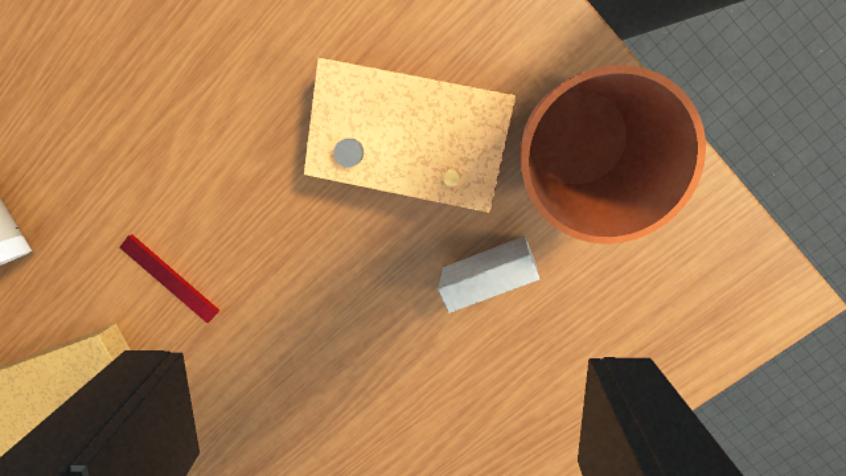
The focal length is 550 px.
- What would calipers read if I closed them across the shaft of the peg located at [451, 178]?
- around 1 cm
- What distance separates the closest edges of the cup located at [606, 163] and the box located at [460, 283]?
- around 4 cm
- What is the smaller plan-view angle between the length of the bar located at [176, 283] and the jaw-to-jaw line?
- around 43°
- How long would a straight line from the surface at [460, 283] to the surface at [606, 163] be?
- around 14 cm
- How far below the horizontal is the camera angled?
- around 73°
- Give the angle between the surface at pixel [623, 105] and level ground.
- around 82°
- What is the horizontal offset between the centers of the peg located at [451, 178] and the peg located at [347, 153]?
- around 8 cm
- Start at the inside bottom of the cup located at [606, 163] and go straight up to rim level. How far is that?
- around 12 cm
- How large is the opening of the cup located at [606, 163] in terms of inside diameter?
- around 9 cm
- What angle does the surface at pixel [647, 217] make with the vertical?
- around 3°
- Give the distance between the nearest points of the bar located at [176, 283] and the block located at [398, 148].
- around 17 cm
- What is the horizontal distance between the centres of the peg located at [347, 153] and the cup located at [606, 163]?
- around 17 cm
